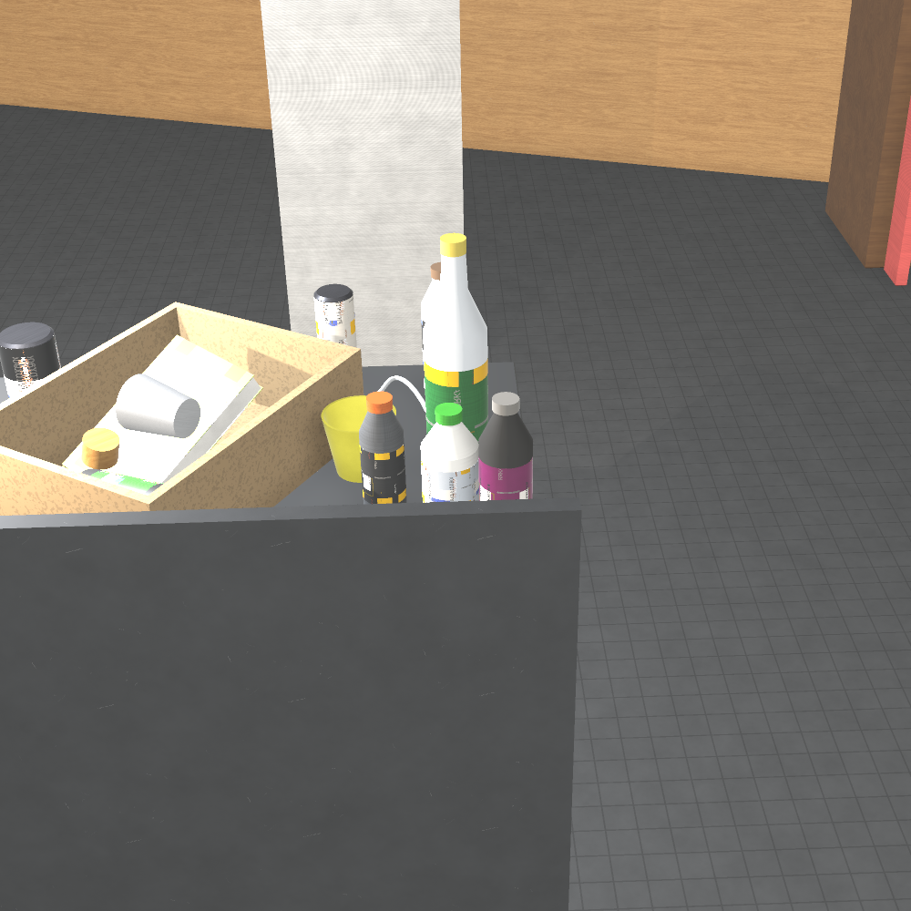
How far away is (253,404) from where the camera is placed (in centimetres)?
183.1

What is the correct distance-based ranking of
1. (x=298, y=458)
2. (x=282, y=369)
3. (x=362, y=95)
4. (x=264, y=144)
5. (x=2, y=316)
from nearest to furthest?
(x=298, y=458) < (x=282, y=369) < (x=362, y=95) < (x=2, y=316) < (x=264, y=144)

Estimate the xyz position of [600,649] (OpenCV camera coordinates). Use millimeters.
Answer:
(266, 356, 2488)

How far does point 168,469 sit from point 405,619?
0.488m

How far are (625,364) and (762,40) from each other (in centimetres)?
153.3

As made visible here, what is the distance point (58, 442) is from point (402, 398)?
0.452 meters

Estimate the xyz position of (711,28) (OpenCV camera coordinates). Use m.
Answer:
(0.826, -1.375, 4.385)

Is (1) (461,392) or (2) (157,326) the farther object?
(2) (157,326)

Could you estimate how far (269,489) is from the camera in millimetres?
1606

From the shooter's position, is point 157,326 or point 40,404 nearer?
point 40,404

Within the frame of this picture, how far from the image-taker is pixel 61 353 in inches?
139.90

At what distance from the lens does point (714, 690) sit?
238.9 cm

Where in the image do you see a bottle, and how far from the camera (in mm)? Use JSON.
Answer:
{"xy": [455, 343], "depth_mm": 1568}

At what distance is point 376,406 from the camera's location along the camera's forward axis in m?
1.536

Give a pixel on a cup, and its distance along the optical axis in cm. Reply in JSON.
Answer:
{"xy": [156, 408], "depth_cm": 157.3}

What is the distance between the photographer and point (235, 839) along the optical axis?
53.67 inches

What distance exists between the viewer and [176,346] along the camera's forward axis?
170.0cm

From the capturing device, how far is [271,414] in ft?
5.152

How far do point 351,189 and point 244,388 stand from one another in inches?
62.38
